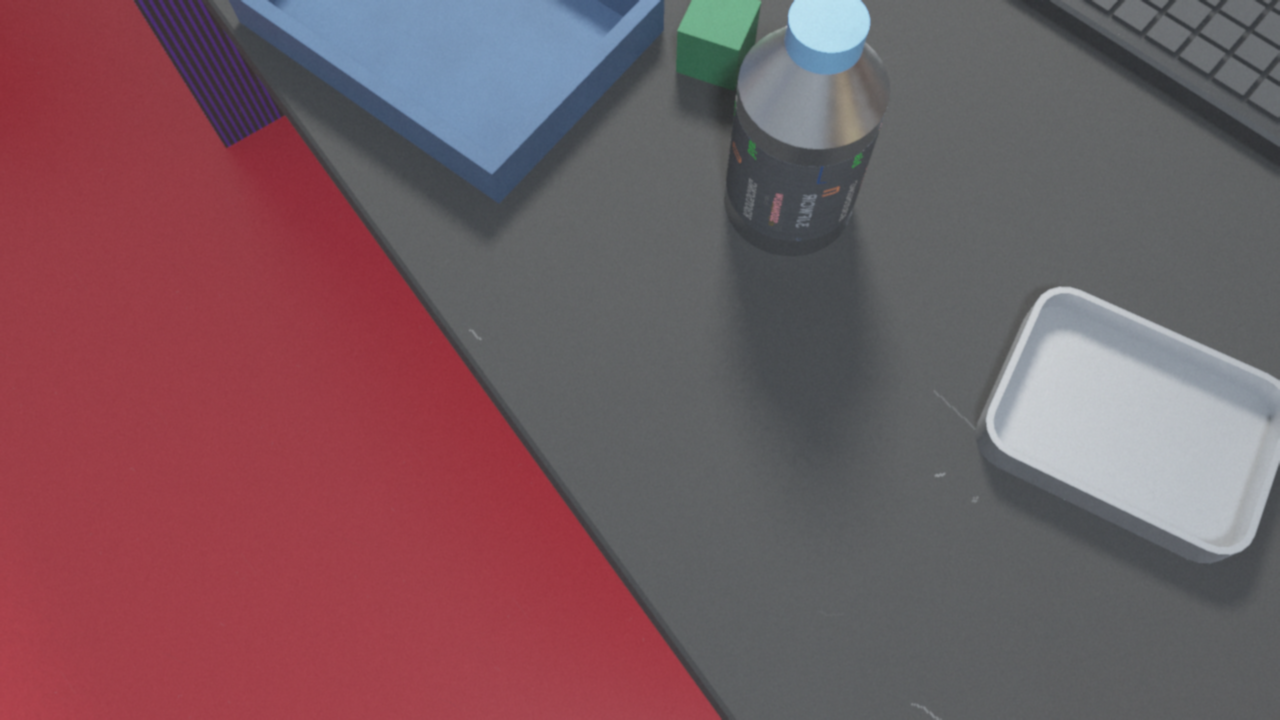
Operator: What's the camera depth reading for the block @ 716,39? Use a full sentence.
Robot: From the lens, the block @ 716,39 is about 52.5 cm away.
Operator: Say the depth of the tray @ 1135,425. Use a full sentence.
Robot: The depth at the tray @ 1135,425 is 47.9 cm.
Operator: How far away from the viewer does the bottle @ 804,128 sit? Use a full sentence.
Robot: The range from the camera to the bottle @ 804,128 is 42.9 cm.
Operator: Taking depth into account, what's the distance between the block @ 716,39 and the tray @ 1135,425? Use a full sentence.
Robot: The tray @ 1135,425 lies at a distance from the block @ 716,39 of about 25.9 cm.
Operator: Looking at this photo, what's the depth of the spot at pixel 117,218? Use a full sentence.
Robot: The image puts the spot at pixel 117,218 at a depth of 155.1 cm.
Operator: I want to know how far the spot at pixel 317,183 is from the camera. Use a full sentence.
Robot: The z-distance from the camera to the spot at pixel 317,183 is 157.2 cm.
